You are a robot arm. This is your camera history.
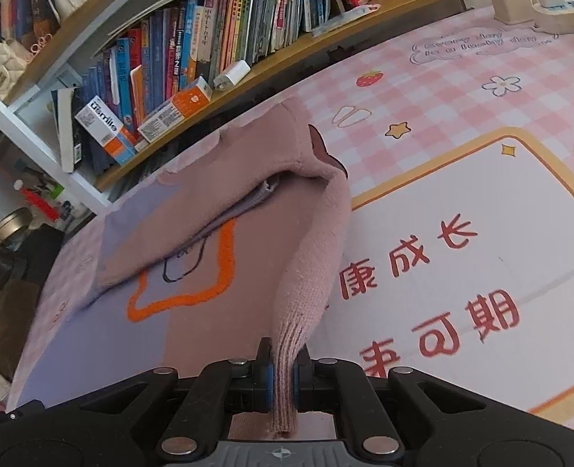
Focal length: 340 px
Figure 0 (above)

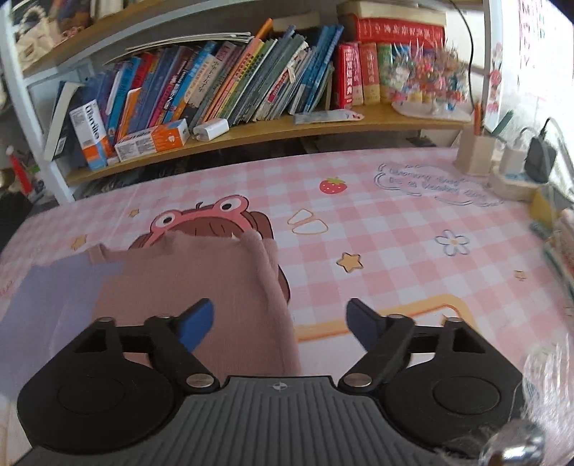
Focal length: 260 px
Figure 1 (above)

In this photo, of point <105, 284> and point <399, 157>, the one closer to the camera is point <105, 284>.
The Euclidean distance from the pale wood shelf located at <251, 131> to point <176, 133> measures 139 millimetres.
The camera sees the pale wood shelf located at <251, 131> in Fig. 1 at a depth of 460 millimetres.
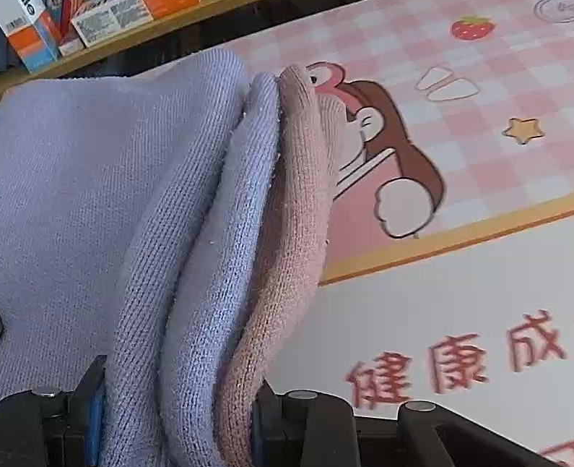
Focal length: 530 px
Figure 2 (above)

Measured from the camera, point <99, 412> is 99 millimetres away.
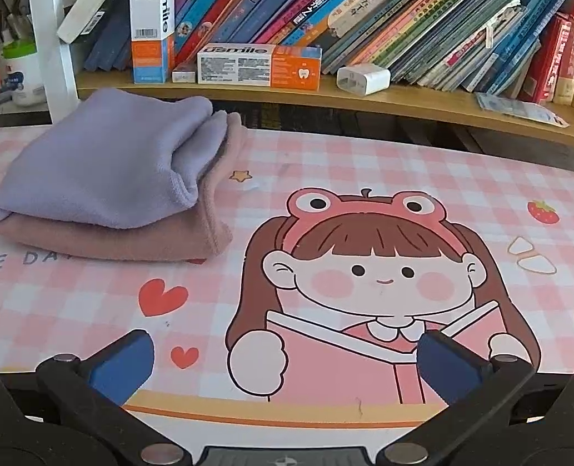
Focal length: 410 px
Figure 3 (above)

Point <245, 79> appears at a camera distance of 462 millimetres.
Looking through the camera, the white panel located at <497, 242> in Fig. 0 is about 188 millimetres away.
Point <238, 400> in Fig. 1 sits 50 millimetres from the camera.
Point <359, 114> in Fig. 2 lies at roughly 376 millimetres from the camera.
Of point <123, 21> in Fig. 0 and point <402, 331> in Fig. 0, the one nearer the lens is point <402, 331> in Fig. 0.
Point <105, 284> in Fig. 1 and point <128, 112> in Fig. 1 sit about 386 millimetres from each other.
